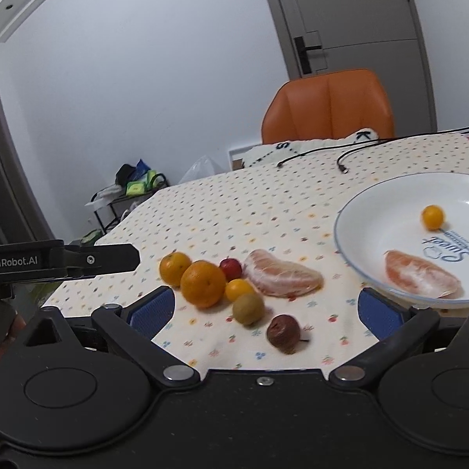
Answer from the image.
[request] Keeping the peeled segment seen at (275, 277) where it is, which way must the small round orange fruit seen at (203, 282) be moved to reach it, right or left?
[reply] right
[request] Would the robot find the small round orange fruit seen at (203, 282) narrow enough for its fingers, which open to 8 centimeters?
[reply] yes
